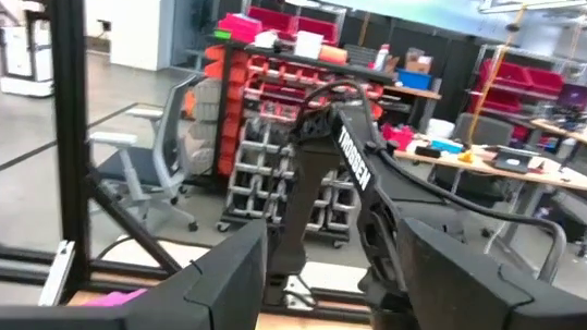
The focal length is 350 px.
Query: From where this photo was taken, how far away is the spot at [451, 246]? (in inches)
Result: 3.2
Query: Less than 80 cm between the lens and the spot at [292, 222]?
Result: yes
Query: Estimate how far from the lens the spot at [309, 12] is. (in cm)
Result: 436.2
